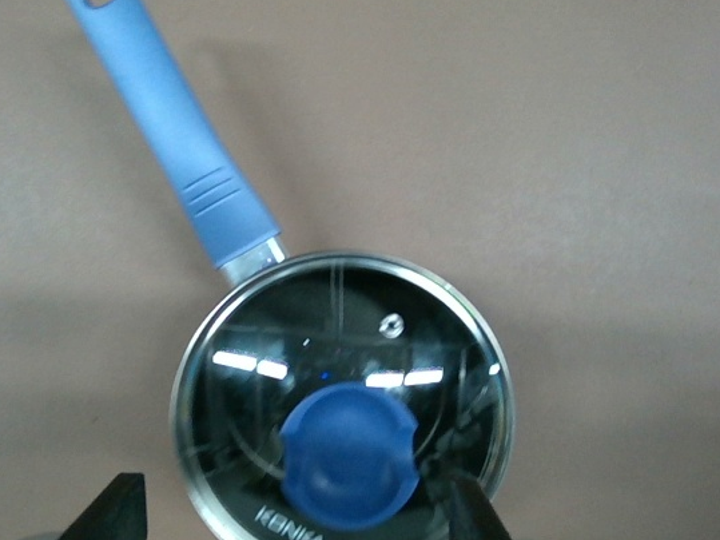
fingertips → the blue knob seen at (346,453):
52 millimeters
